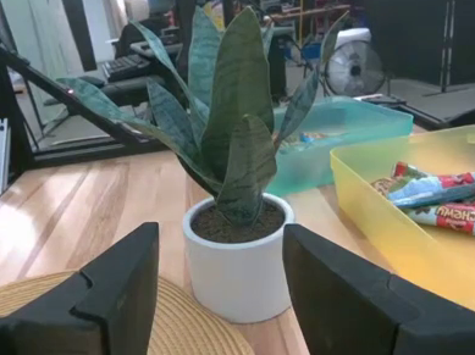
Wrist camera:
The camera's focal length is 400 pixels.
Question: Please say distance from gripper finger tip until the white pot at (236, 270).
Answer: About 20.0 centimeters from the white pot at (236, 270).

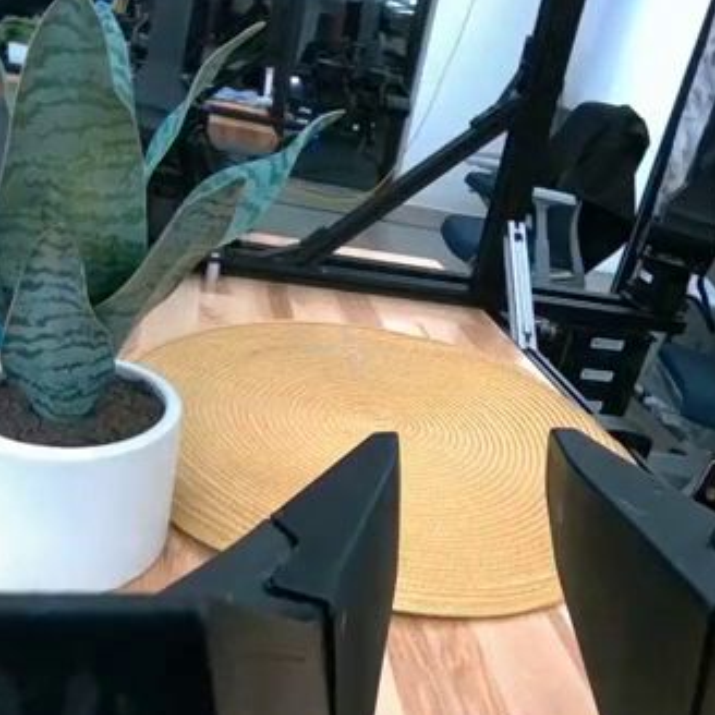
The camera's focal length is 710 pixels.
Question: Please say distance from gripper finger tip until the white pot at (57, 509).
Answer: About 23.7 centimeters from the white pot at (57, 509).

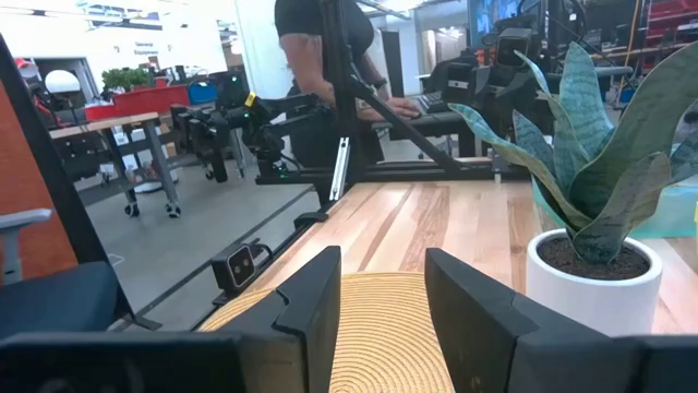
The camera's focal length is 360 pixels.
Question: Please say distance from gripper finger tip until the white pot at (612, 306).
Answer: About 24.6 centimeters from the white pot at (612, 306).

